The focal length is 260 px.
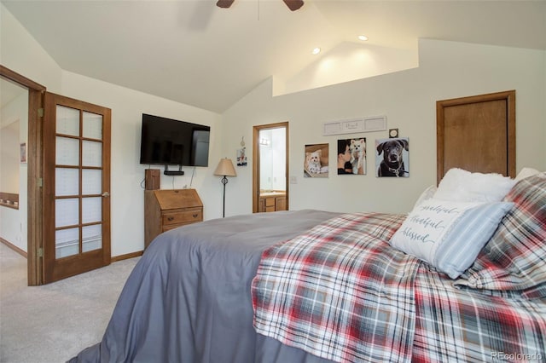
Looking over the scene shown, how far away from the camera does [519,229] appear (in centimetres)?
88

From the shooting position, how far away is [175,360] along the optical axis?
1304 mm

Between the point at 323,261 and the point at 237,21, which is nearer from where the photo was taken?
the point at 323,261

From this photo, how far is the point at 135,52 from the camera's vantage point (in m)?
3.12

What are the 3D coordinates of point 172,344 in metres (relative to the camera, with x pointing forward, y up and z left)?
(1.32, -0.82, 0.50)

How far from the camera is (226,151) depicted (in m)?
4.99

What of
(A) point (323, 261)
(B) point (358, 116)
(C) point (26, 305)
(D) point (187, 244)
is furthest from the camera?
(B) point (358, 116)

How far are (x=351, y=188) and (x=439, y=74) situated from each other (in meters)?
1.73

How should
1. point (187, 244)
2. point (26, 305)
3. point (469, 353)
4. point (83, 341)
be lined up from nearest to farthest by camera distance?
point (469, 353) < point (187, 244) < point (83, 341) < point (26, 305)

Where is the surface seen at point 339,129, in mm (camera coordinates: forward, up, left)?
(3803, 757, -966)

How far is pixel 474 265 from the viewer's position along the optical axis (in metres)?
0.94

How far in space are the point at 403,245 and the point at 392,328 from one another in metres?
0.43

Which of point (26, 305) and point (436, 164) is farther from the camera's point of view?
point (436, 164)

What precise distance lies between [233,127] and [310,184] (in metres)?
1.88

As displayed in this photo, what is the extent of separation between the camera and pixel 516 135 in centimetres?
274

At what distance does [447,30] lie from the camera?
111 inches

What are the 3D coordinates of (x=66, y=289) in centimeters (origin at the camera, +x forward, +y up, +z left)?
(264, -108, 206)

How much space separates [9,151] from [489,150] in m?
7.01

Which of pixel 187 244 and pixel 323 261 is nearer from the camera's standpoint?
pixel 323 261

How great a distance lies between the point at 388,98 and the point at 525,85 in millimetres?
1310

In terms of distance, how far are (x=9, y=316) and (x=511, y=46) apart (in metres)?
5.21

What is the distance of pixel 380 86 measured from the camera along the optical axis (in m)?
3.51

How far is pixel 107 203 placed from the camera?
11.0ft
